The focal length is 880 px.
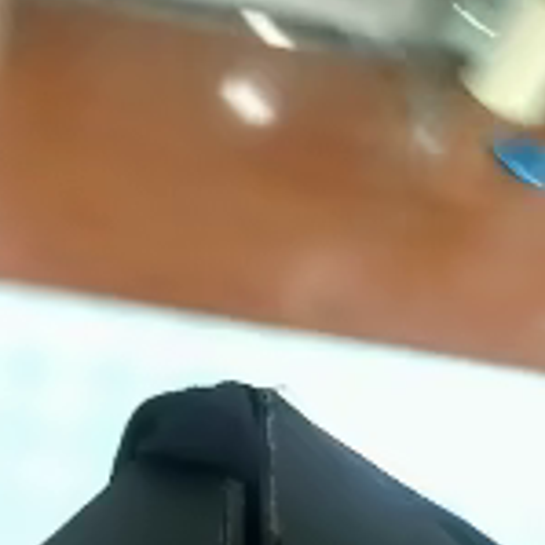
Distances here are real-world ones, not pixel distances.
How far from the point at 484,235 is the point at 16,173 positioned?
21.83 inches

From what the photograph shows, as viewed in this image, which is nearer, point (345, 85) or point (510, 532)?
point (510, 532)

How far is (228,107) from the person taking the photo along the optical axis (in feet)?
3.674

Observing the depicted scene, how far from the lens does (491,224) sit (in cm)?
110.1

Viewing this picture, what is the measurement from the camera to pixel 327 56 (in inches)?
51.09

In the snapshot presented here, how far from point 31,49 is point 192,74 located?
0.205 metres

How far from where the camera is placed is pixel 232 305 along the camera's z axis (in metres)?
0.864

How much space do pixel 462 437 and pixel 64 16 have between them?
2.474 feet

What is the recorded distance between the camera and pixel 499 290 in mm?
1009

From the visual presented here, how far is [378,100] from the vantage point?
4.086 feet

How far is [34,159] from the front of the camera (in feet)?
3.074

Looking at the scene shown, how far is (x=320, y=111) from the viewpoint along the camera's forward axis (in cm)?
117.7

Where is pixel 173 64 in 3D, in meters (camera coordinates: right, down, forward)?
(-0.130, -0.275, 1.161)

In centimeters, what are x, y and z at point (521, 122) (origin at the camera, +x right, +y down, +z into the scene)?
(37.1, -22.4, 131.8)

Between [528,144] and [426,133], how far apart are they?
0.555 feet

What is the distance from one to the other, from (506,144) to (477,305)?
1.221 ft

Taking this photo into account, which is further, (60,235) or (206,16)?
(206,16)

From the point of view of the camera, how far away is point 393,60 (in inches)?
53.14

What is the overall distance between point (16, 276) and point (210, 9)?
647mm

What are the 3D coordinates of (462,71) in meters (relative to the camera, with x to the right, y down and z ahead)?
(0.298, -0.316, 1.386)
